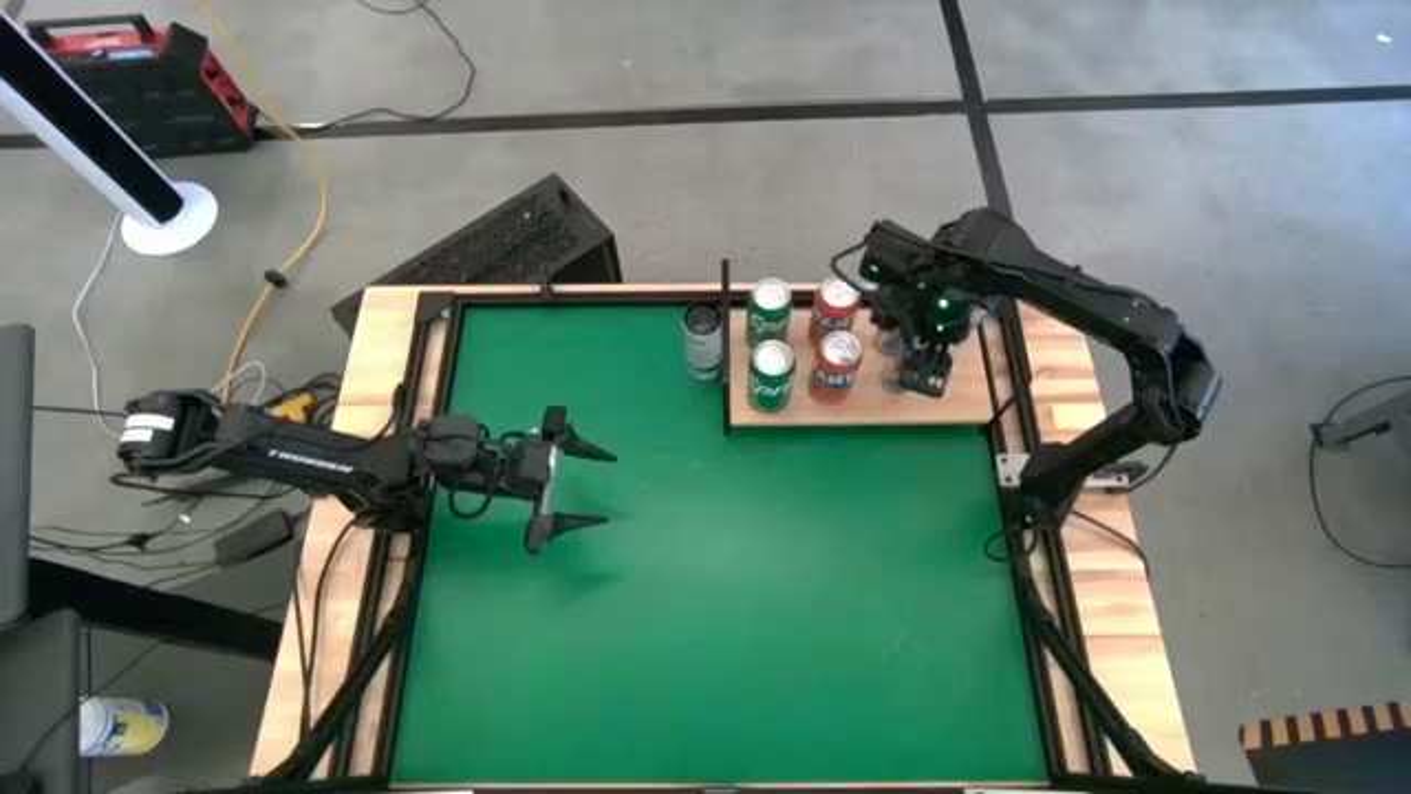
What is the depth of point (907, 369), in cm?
83.7
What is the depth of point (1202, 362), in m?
0.682
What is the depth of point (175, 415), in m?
0.728
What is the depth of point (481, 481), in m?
0.857
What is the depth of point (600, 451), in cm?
91.0
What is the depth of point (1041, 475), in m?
0.893
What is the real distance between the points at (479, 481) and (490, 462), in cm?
2.7
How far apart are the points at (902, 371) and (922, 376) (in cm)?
2.3
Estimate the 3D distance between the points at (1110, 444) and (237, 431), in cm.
93.6
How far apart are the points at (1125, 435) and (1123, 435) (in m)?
0.002
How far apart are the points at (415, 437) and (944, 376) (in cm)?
64.6
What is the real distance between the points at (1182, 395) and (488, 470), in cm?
74.9
